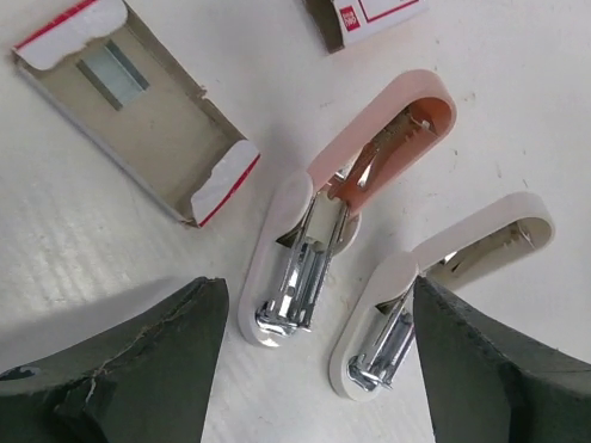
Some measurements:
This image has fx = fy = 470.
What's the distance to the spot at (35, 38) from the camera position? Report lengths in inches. 5
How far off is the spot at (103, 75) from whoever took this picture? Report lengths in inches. 6
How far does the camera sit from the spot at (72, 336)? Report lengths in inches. 6
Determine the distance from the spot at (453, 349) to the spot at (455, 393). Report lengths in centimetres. 1
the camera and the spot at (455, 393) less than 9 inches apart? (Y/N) Y.
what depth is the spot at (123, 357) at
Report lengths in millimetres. 84
